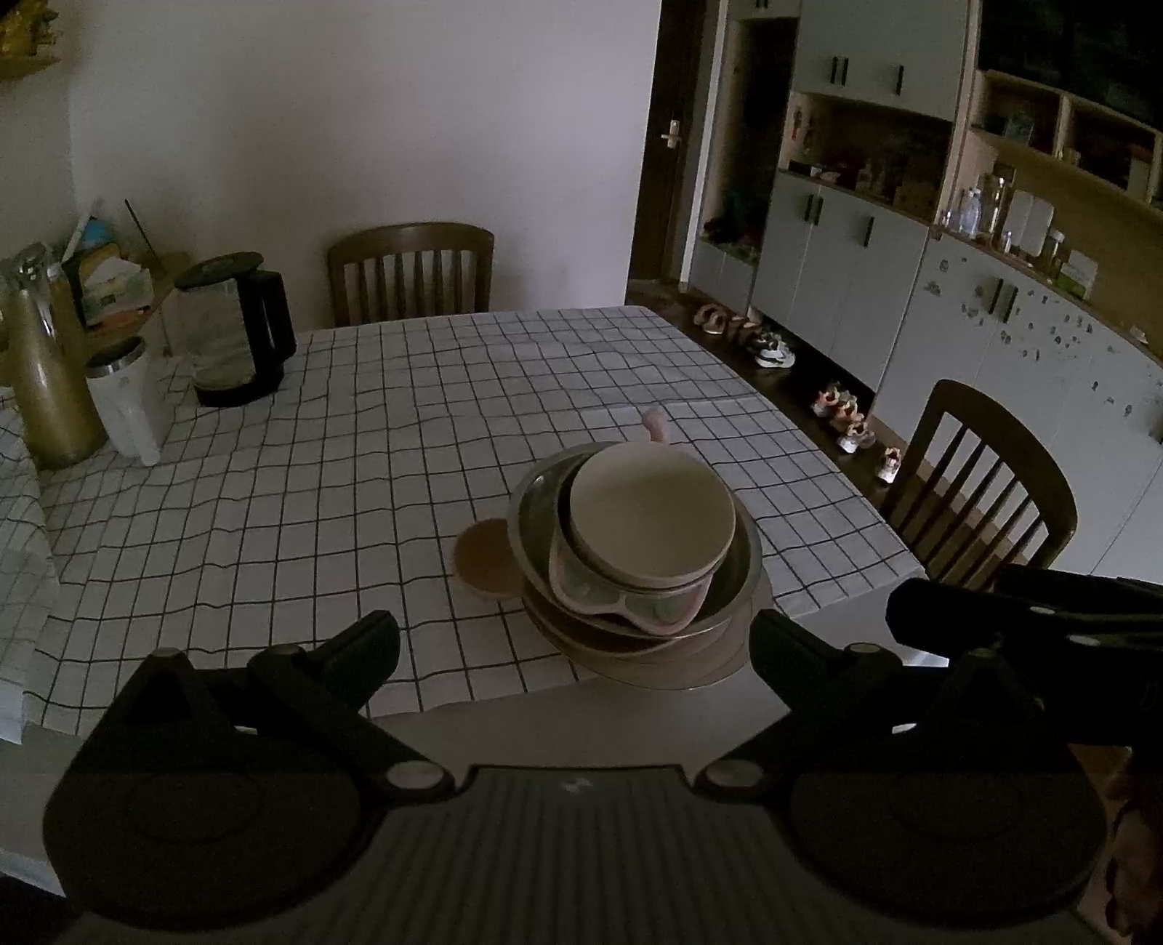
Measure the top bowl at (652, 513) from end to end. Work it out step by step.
Actual size: about 11.0 cm
Edges: (570, 516), (735, 516)
Apparent size = 735 - 570 = 165 px
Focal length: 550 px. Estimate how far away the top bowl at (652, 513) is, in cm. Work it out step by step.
Depth = focal length * actual size / apparent size = 550 * 11.0 / 165 = 36.7 cm
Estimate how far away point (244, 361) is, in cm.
59.2
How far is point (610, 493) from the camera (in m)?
0.358
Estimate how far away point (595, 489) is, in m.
0.357
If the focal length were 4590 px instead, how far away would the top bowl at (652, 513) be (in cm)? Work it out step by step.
Depth = focal length * actual size / apparent size = 4590 * 11.0 / 165 = 306.0 cm
